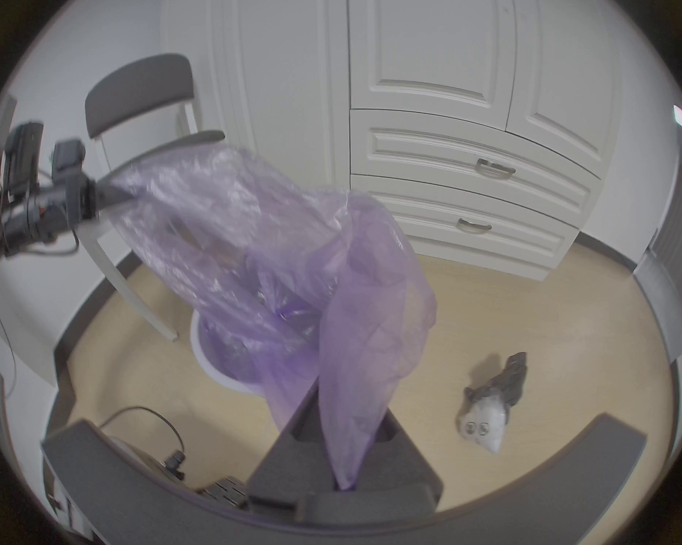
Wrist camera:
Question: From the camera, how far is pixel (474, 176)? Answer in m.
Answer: 0.409 metres

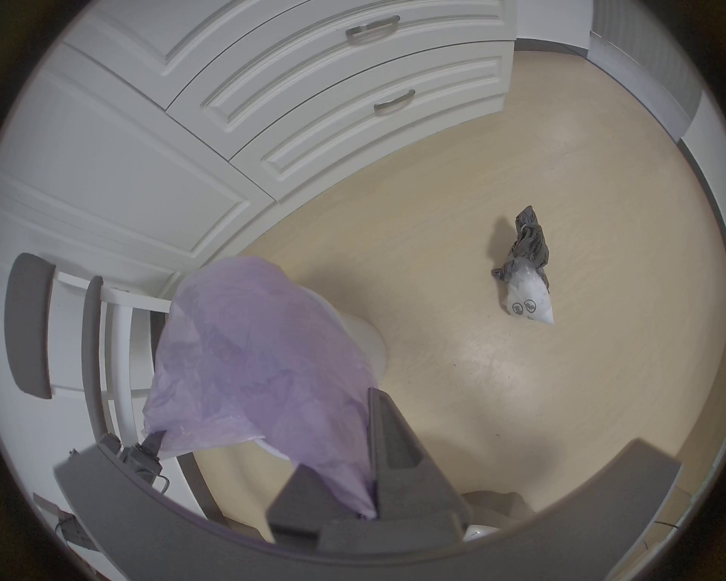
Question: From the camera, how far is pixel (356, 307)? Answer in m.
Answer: 0.457 metres

